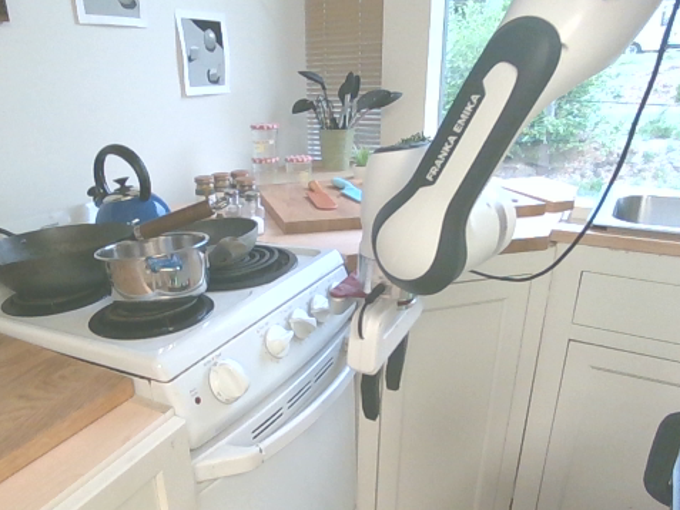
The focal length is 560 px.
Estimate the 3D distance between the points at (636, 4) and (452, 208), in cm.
19.9
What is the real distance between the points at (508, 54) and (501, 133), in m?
0.060
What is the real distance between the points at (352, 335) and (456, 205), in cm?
20.8
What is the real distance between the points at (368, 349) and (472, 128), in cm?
26.8
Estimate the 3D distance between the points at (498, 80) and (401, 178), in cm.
17.0
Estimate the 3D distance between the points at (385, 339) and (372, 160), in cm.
20.9
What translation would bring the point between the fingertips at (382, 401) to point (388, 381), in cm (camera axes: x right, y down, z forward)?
1.4, -2.3, 3.1
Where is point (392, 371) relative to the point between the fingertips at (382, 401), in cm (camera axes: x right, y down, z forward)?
1.8, -3.9, 2.2
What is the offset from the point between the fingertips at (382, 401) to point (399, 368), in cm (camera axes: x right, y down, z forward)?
2.7, -4.4, 1.4
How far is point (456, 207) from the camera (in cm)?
49.5
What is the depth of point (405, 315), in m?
0.728
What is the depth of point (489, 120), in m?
0.464
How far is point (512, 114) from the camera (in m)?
0.454
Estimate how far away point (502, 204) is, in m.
0.575
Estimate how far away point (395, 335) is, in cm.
70.2
